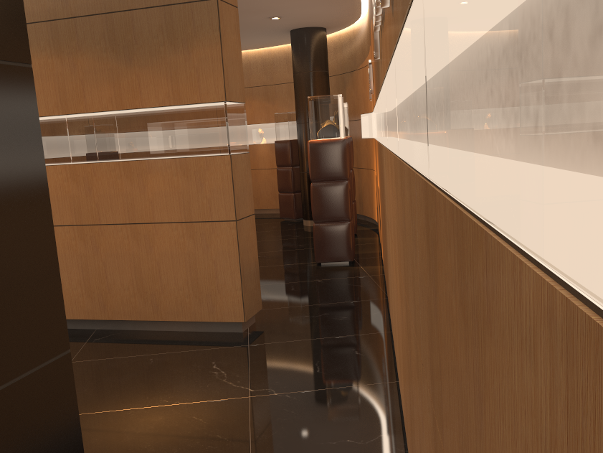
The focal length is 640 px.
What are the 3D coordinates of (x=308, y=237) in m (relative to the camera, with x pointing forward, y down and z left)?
(9.83, 0.18, -0.11)

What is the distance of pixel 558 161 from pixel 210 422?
342 cm

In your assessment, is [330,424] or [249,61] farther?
[249,61]

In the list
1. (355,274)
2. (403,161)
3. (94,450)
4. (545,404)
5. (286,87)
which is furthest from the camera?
(286,87)

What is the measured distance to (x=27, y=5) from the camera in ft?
17.2

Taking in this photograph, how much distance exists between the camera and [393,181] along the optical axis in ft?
9.87

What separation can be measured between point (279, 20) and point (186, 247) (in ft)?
18.8

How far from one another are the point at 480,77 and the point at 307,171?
406 inches

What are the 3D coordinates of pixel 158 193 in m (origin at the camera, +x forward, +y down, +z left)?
(5.17, -0.27, 1.15)

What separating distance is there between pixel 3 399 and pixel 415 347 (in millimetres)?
1198

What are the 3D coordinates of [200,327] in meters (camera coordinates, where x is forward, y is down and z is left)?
(5.32, 0.85, 0.85)

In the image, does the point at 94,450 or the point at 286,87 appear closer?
the point at 94,450

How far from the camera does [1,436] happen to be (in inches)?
68.3

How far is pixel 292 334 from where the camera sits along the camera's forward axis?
5.06 metres

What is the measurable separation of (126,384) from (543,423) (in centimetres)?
411

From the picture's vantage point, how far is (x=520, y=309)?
20.6 inches

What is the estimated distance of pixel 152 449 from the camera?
3303 millimetres

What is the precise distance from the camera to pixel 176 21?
16.1ft

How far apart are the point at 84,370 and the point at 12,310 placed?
298 centimetres

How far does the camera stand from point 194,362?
4.58 m

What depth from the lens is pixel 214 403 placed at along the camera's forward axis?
3822 millimetres

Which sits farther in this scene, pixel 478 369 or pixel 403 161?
pixel 403 161

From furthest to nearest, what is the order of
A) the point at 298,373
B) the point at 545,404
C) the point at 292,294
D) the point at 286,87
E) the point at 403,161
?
the point at 286,87 > the point at 292,294 > the point at 298,373 > the point at 403,161 > the point at 545,404
